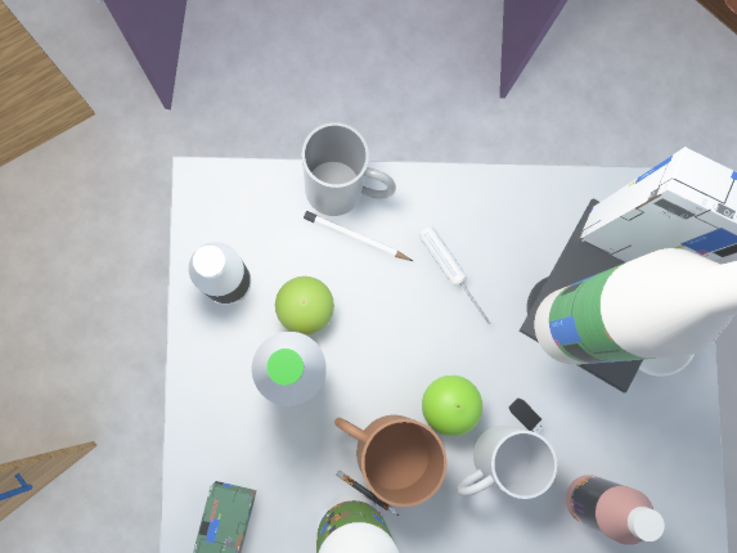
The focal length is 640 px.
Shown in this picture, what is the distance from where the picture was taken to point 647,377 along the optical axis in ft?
2.502

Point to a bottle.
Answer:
[220,273]

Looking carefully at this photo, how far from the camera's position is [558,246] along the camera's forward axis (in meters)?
0.782

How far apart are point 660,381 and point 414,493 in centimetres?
33.2

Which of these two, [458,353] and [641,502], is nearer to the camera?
[641,502]

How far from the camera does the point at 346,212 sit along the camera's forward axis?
76.8 cm

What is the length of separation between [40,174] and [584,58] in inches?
55.18

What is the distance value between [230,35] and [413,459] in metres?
1.299

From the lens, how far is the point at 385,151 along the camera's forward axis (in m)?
1.630

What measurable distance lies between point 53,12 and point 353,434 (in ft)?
4.877

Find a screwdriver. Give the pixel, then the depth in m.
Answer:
(446,261), 0.747 m

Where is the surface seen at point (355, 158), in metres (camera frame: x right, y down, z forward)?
(-0.014, -0.132, 0.732)

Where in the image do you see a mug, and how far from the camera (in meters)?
[338,165], 0.774 meters

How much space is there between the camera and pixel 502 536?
0.719 m

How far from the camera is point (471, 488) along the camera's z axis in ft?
2.168

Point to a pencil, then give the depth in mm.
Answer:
[354, 235], 755 mm

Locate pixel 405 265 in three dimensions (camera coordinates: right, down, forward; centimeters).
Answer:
(4.4, -1.3, 76.4)

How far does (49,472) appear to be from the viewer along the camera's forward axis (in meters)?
1.321

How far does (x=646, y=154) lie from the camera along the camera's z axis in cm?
168.0

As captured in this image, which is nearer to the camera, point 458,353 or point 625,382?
point 625,382
